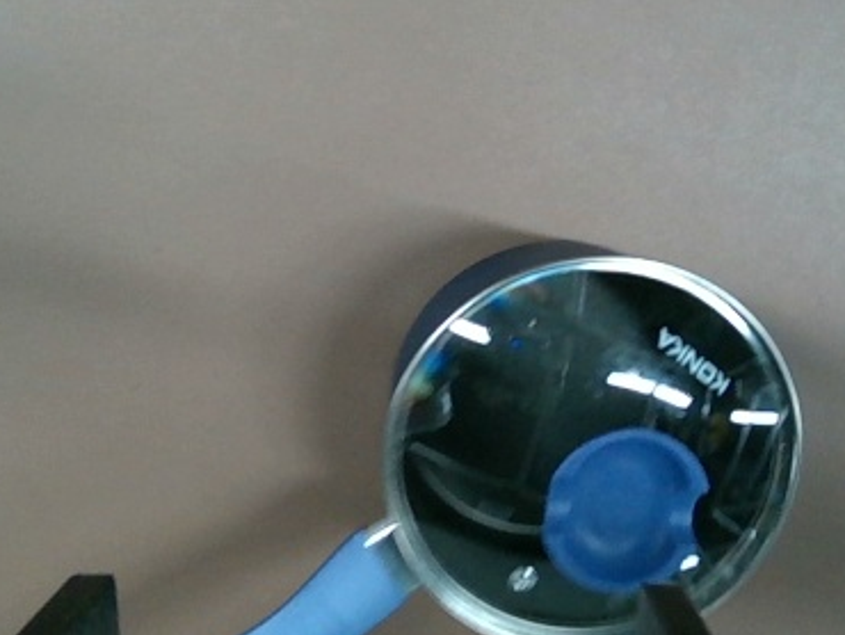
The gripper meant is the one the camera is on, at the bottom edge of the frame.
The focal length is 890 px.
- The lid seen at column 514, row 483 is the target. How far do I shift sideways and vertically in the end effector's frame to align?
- right 42 millimetres; down 29 millimetres
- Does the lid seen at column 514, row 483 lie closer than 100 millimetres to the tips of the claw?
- no
